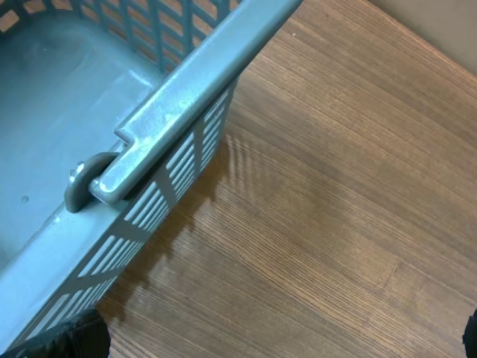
- how far up or down should you move the gripper, in its own frame, to line up on the grey plastic basket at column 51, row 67? Answer in a sentence.
- To line the gripper up with the grey plastic basket in its own frame, it must move 1.4 inches up.
- In the left-right direction, how far is the grey plastic basket from the fingers? Answer in a sentence.
- The side offset from the fingertips to the grey plastic basket works out to 9.4 inches left.
- Going 20 inches along the direction the fingers point: short of the grey plastic basket still? Answer yes or no.
- no
